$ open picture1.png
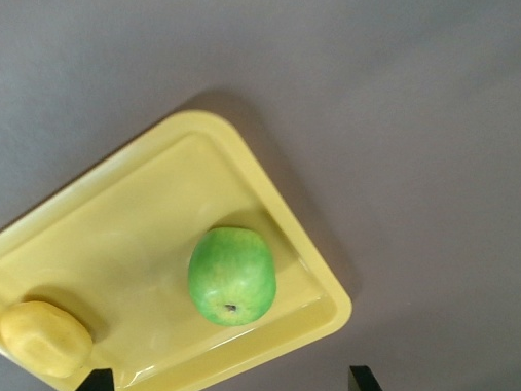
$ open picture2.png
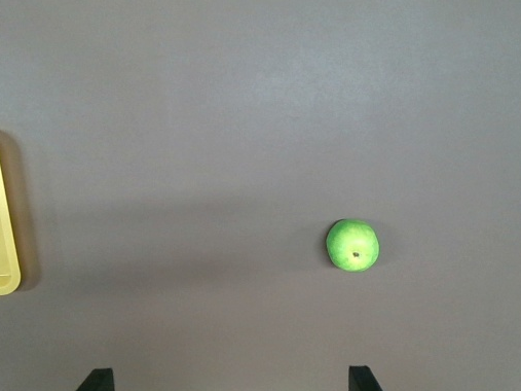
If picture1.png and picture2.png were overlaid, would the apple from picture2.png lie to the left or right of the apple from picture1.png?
right

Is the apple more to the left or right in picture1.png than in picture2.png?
left

